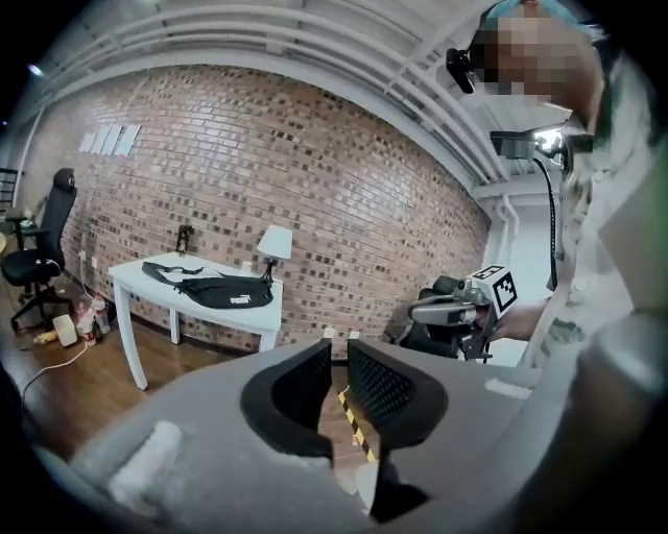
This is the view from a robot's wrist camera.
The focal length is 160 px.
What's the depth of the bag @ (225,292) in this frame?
0.547 m
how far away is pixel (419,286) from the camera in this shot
1.541 m
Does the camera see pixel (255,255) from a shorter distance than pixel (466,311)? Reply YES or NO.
NO
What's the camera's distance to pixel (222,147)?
0.809 m
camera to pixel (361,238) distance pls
1.243 m
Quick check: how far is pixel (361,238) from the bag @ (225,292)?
0.999 m
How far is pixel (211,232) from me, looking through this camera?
0.899 m
